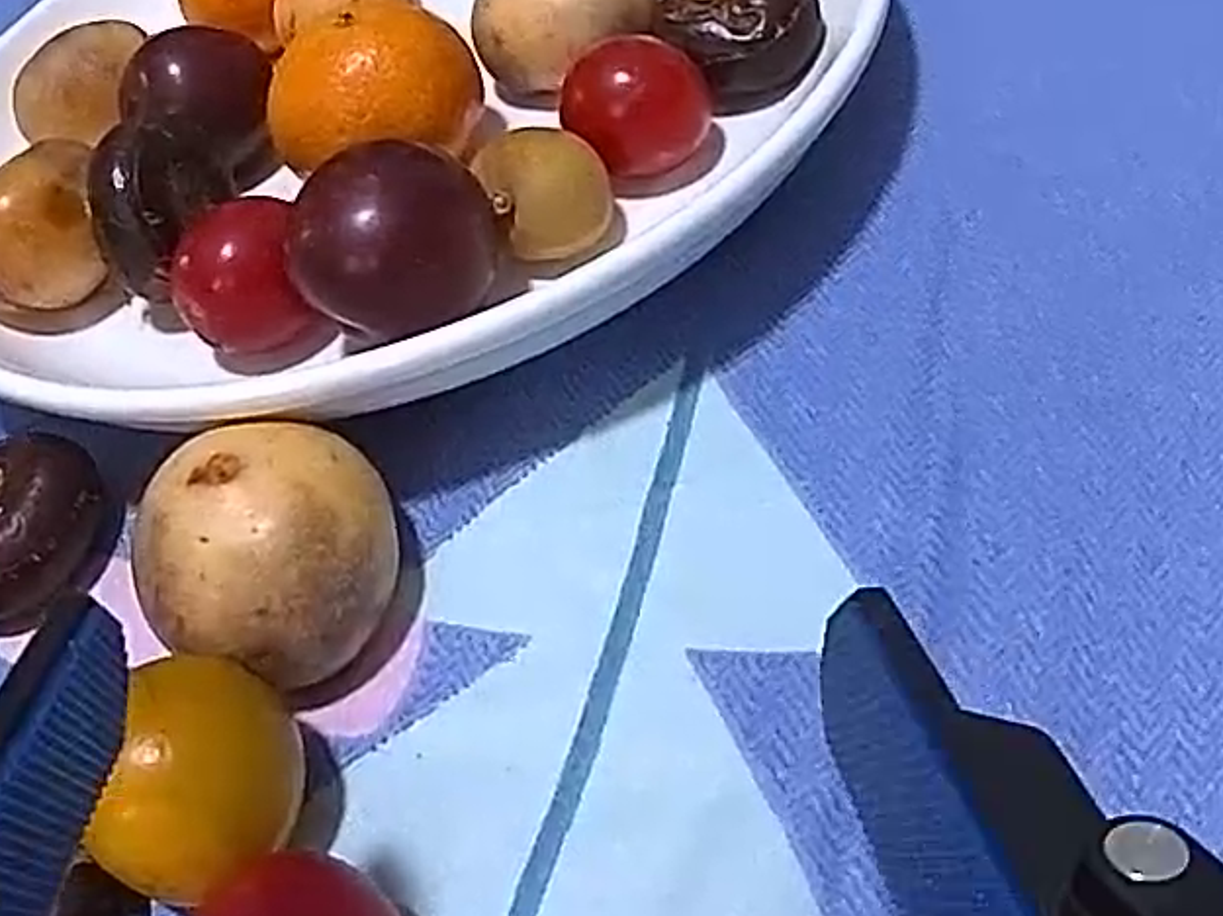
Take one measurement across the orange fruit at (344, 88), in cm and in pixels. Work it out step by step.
True size ≈ 4.6 cm
Edge pixels: (268, 99), (477, 69)
Size in pixels = sqrt((477 - 268)^2 + (99 - 69)^2) = 211 px
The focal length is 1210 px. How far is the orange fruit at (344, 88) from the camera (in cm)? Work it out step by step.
Distance from the camera = focal length * true size / size in pixels = 1210 * 4.6 / 211 = 26.4 cm
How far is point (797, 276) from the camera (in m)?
0.232
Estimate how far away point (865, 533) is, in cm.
18.7
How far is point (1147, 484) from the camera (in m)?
0.175
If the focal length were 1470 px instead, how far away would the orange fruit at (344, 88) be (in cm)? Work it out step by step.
Distance from the camera = focal length * true size / size in pixels = 1470 * 4.6 / 211 = 32.0 cm
